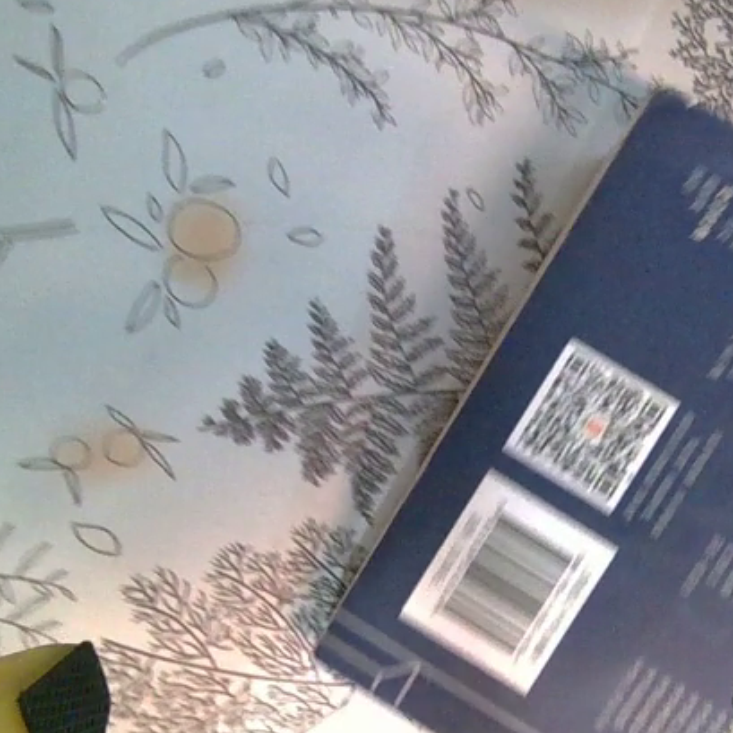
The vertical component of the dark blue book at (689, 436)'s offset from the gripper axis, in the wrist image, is 1.1 centimetres up.
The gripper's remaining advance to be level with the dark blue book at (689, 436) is 4.8 centimetres.
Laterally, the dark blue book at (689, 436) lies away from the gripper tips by 5.1 centimetres right.
